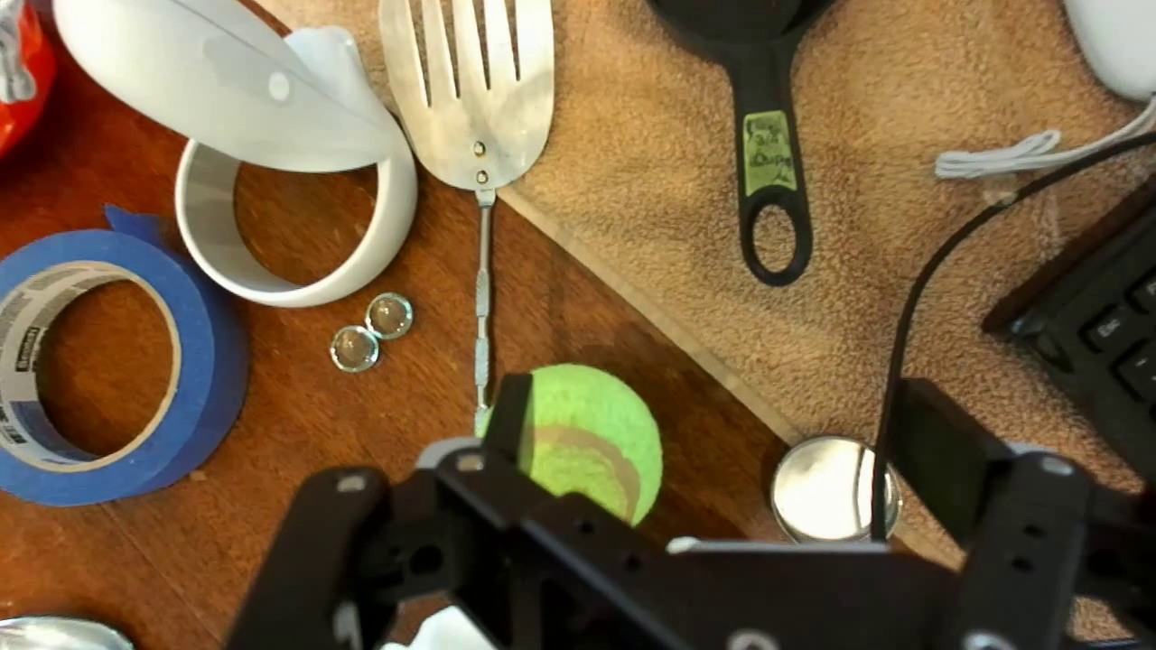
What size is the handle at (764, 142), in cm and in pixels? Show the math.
Physical size: about 7.8 cm
Endpoints: (753, 52), (782, 285)
Size in the image = sqrt((782 - 753)^2 + (285 - 52)^2) = 235 px
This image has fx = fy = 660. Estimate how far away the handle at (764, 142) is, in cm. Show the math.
Distance = focal length * physical size / size in the image = 660 * 7.8 / 235 = 21.9 cm
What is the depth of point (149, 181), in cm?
29.1
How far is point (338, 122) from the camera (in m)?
0.226
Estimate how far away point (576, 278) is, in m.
0.263
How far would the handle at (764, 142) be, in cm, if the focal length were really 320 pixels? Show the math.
Distance = focal length * physical size / size in the image = 320 * 7.8 / 235 = 10.6 cm
